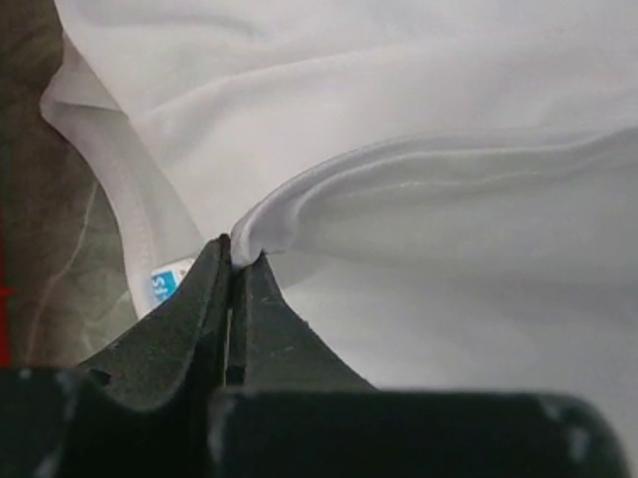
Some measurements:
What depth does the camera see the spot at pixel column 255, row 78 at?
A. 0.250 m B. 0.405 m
A. 0.250 m
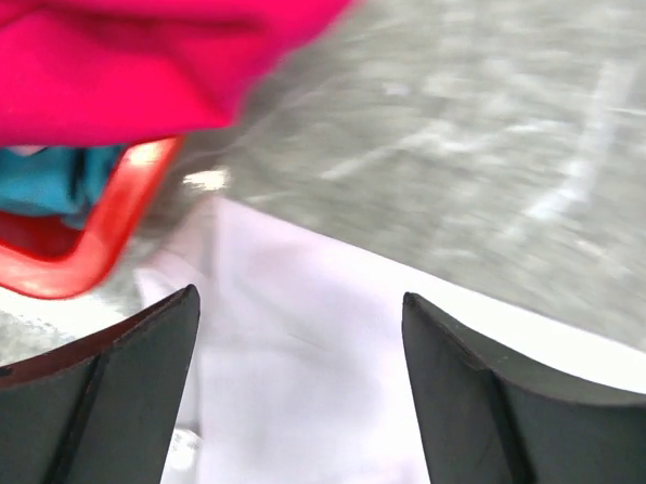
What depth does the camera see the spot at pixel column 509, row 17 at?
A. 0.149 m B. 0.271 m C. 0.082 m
B. 0.271 m
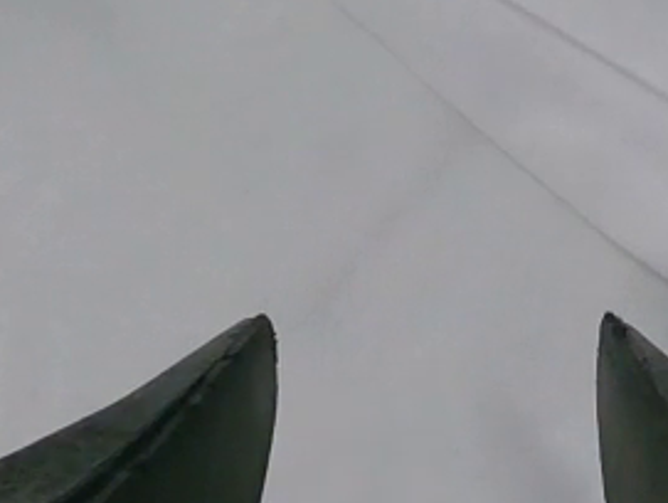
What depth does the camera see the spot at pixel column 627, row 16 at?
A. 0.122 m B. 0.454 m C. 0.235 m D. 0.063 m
C. 0.235 m
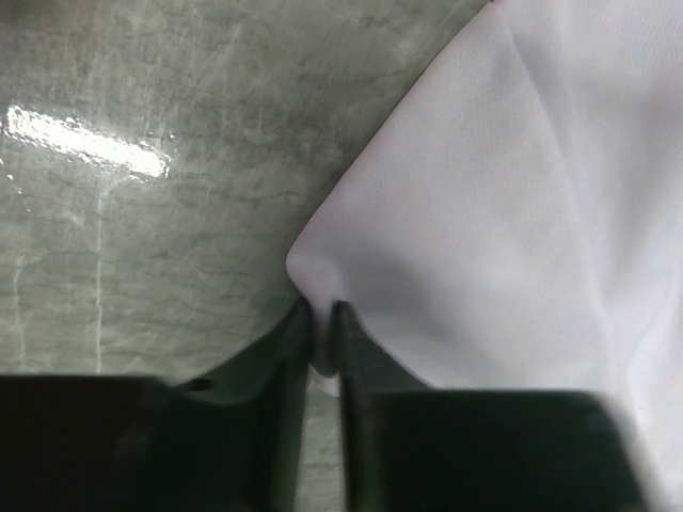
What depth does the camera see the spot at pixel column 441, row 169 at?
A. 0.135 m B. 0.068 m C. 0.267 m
A. 0.135 m
